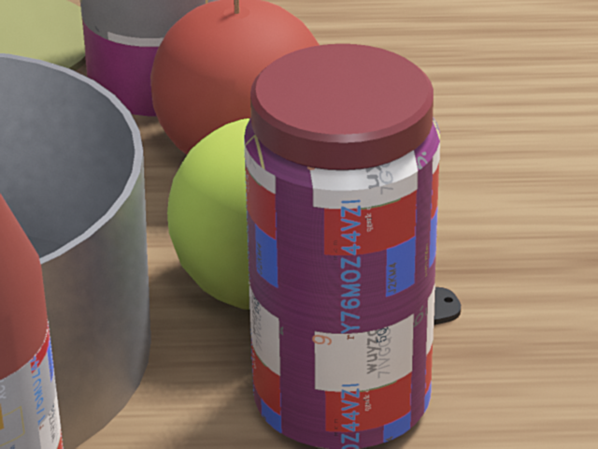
Could you check which is nearer to the camera, the spot at pixel [468, 73] or the spot at pixel [416, 200]?
Answer: The spot at pixel [416, 200] is the nearer one.
Please determine how far apart the jar @ [342, 243] and the spot at pixel [21, 405] are.
Answer: About 132 mm apart.
Report the depth value at the jar @ [342, 243].
Answer: The depth is 662 mm.
please estimate depth for the spot at pixel [70, 74]
Answer: It's roughly 776 mm from the lens.
What's the distance to the spot at pixel [345, 431] from the camera position?
Answer: The depth is 714 mm.
What's the distance to the spot at pixel [383, 67] from the camera position?
Answer: The camera is 676 mm from the spot at pixel [383, 67].
Camera distance of the spot at pixel [55, 131]?
Answer: Close to 798 mm.
What's the range from the camera to the spot at pixel [21, 405]?
Answer: Estimated at 599 mm.
